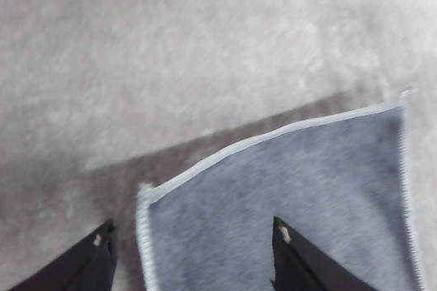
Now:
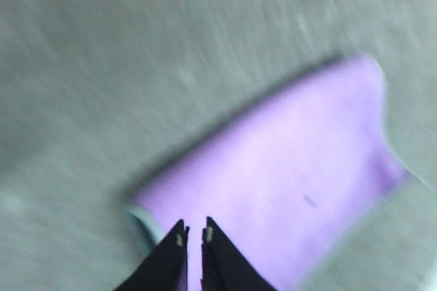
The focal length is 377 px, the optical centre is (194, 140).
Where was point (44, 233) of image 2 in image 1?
out of view
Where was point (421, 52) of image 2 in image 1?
out of view
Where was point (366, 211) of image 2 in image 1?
out of view
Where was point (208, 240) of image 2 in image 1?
on the gripper
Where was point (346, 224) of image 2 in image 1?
out of view
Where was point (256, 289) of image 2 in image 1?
on the gripper
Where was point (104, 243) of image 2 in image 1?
out of view
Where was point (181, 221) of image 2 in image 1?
on the gripper
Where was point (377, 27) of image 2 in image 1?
[431, 229]
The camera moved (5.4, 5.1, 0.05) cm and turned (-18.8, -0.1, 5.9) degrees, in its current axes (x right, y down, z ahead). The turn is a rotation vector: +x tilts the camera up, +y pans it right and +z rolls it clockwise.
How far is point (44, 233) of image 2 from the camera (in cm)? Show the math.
Match in image 1: out of view, so can't triangulate
Depth ≈ 18.9 cm
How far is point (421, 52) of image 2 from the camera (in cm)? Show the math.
Match in image 1: out of view, so can't triangulate
Depth ≈ 43.1 cm
